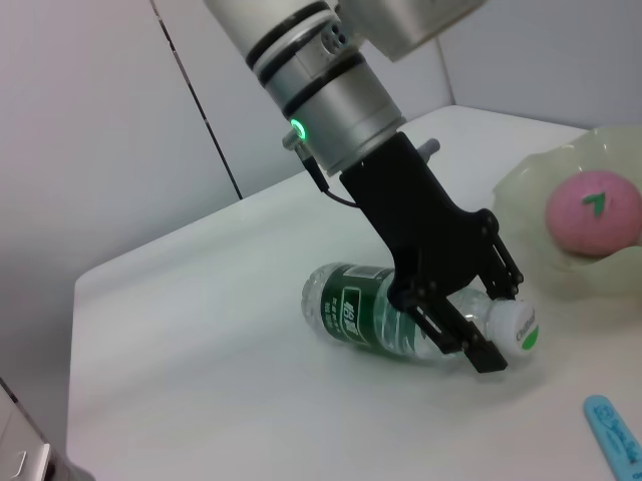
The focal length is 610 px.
Q1. Distance from camera: which is greater, the spot at <143, 426> or the spot at <124, 336>? Format: JSON
A1. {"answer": "spot at <124, 336>"}

Q2. In this picture, how far from the camera is the spot at <103, 380>? [cm] Format: JSON
A2. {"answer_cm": 54.9}

Q3. Is it the case that the spot at <347, 268> is closer to the camera than the spot at <287, 464>? Format: JSON
A3. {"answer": false}

Q4. Which is farther from the spot the photo was taken from, the spot at <571, 116> or the spot at <590, 396>? Format: JSON
A4. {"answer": "spot at <571, 116>"}

Q5. How far is the spot at <143, 426> away from the spot at <347, 268>? [cm] Format: JSON
A5. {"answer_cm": 19.8}

